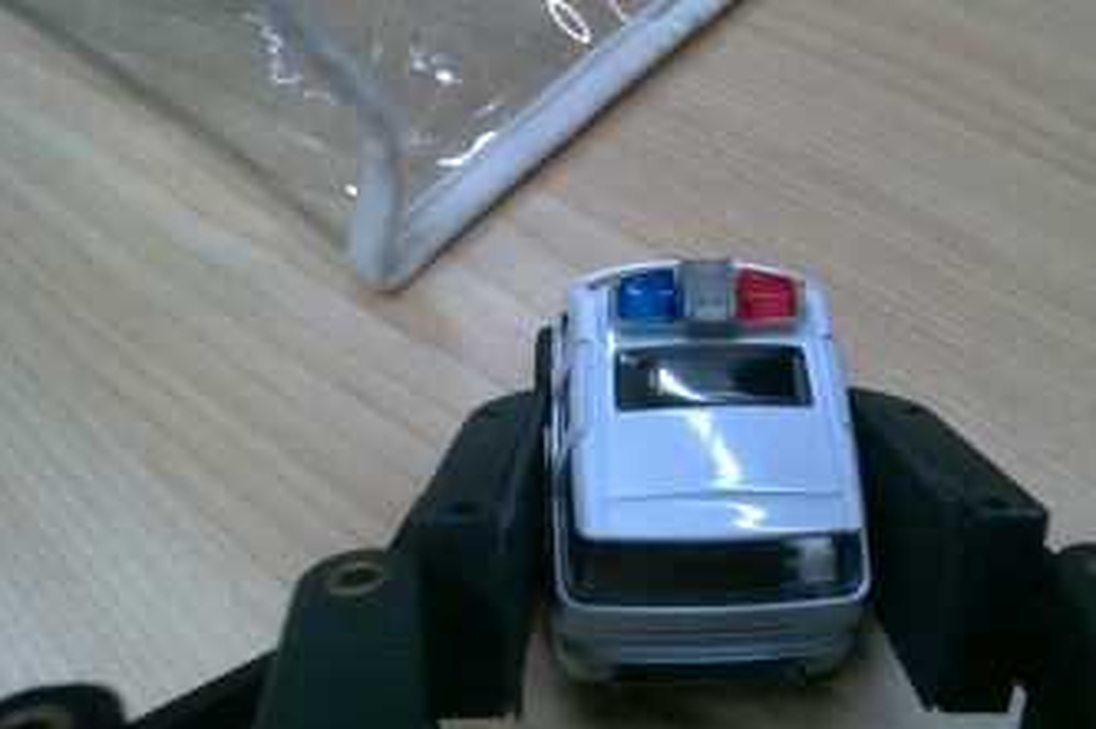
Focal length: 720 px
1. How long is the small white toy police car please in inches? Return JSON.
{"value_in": 2.0}
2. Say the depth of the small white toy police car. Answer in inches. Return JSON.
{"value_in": 2.8}
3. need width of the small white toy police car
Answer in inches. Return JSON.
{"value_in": 1.3}
